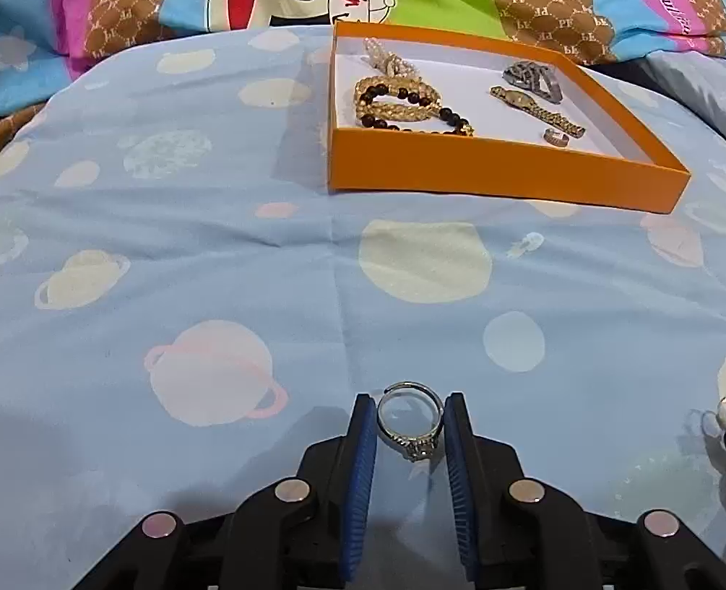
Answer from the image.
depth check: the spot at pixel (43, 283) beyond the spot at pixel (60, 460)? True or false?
true
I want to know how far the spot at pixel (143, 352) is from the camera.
0.143 m
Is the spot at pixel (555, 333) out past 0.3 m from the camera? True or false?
false
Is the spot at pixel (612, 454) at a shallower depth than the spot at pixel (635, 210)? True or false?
true
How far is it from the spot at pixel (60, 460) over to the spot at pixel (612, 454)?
0.183 m
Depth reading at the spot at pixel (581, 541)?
0.061 m
